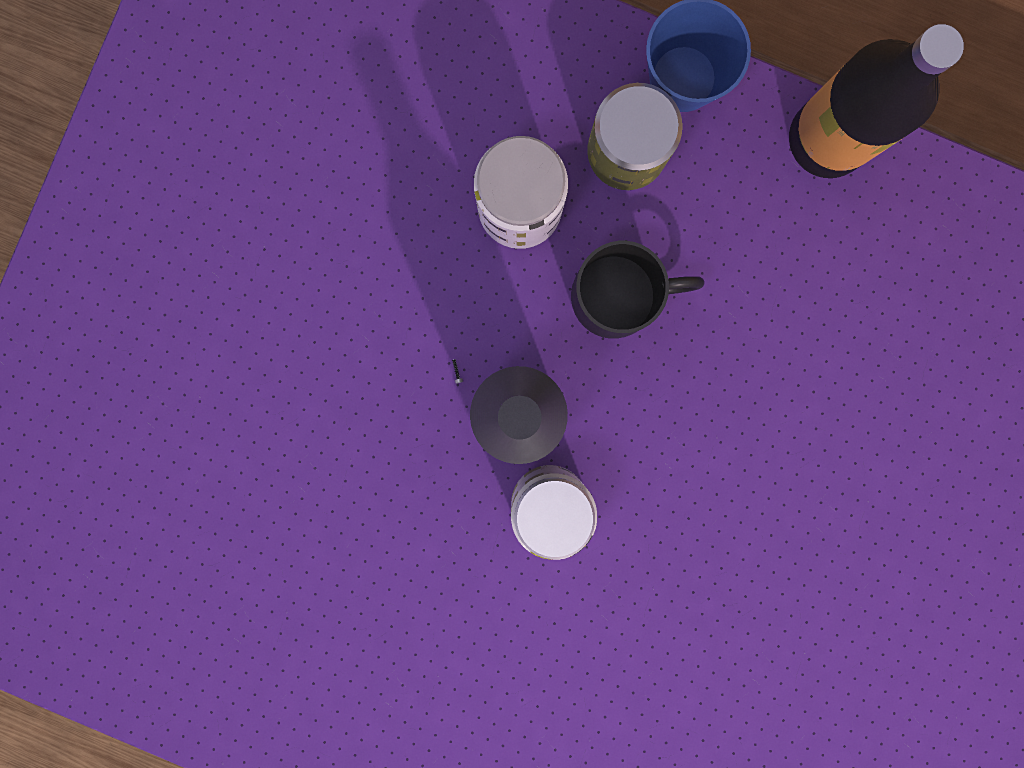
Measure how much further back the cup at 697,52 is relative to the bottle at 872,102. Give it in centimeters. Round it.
21 cm

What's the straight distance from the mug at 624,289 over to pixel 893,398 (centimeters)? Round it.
27 cm

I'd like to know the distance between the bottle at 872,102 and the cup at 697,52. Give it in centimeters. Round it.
25 cm

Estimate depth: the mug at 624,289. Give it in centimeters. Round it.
115 cm

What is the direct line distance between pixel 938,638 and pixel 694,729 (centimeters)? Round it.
24 cm

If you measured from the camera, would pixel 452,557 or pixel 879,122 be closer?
pixel 879,122

